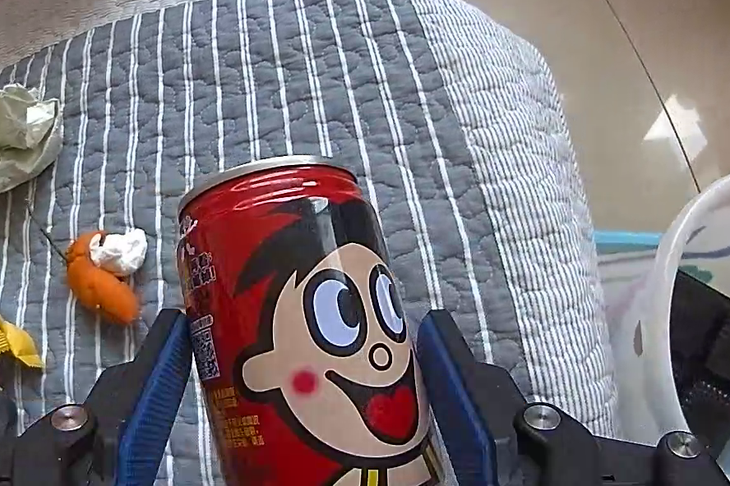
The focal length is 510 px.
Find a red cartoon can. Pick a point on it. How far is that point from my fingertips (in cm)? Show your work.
Where the fingertips would meet: pixel (310, 330), depth: about 12.9 cm
Red cartoon can: pixel (316, 353), depth: about 9.3 cm
Forward = object depth - fingertip depth = 9.3 - 12.9 = -3.6 cm
Right of the fingertips: about 0.1 cm
Down from the fingertips: about -0.5 cm
Straight-line distance = sqrt(forward^2 + right^2 + down^2) = sqrt((-3.6)^2 + 0.1^2 + (-0.5)^2) = 3.6 cm
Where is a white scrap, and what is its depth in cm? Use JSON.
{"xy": [120, 250], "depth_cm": 27.1}
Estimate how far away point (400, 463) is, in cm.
8.9
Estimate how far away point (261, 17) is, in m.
0.349
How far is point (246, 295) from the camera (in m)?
0.099
